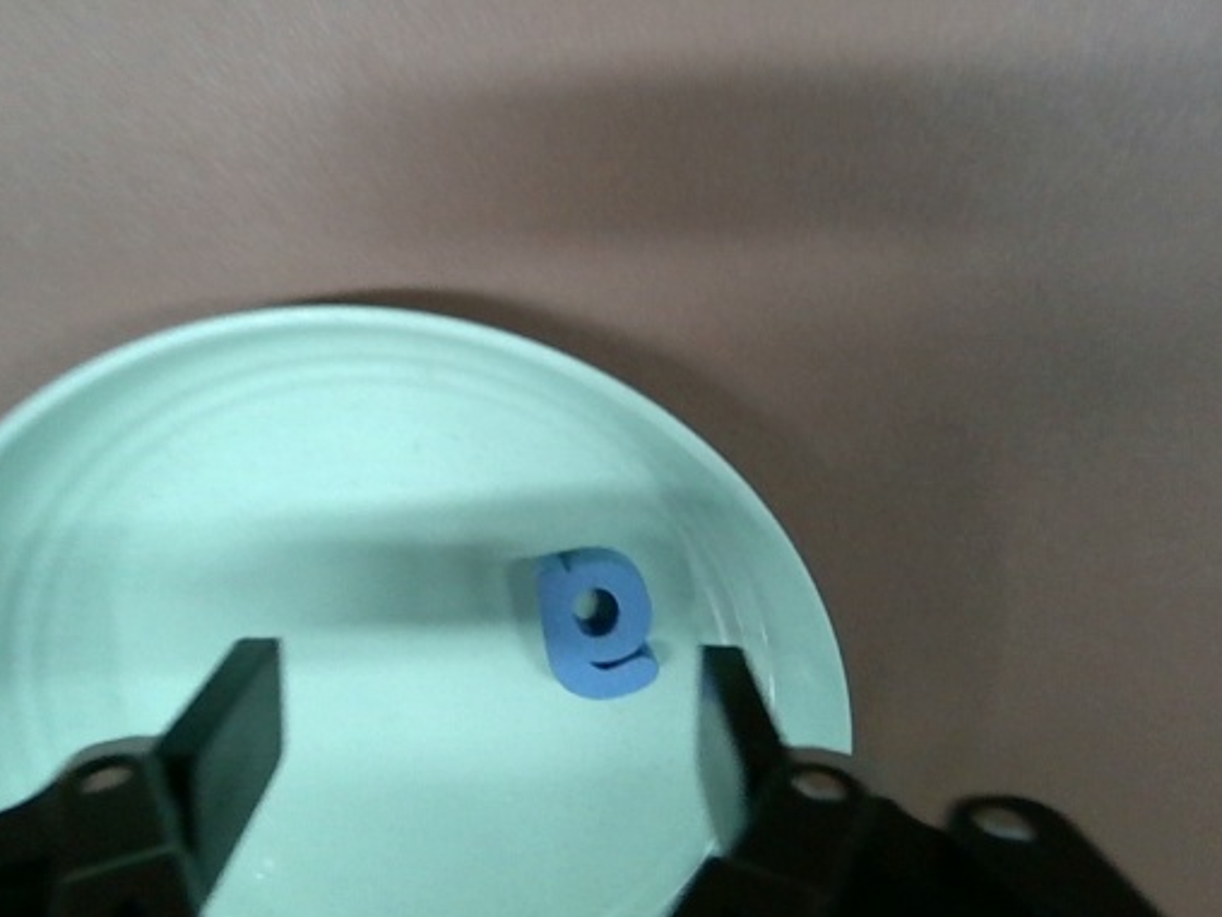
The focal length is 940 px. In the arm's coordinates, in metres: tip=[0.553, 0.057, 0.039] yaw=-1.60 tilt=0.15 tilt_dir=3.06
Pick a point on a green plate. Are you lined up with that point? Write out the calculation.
Green plate: at (135, 489)
Where the gripper would land: (502, 596)
Offset right in the picture ≈ -0.077 m
Offset up in the picture ≈ 0.027 m
Picture right, in the arm's axes = (cos(yaw), sin(yaw)) = (cos(-1.60), sin(-1.60)) = (-0.029, -1.000)
Picture up, in the arm's axes = (-sin(yaw), cos(yaw)) = (1.000, -0.029)
Move = offset right * picture right + offset up * picture up = -0.077 * (-0.029, -1.000) + 0.027 * (1.000, -0.029) = (0.029, 0.076) m
Goal = tip + move = (0.553, 0.057) + (0.029, 0.076) = (0.582, 0.133) m
Length of the move = sqrt(0.029^2 + 0.076^2) = 0.081 m
Lined up (within 0.02 m)? 0.081 >= 0.02, so no
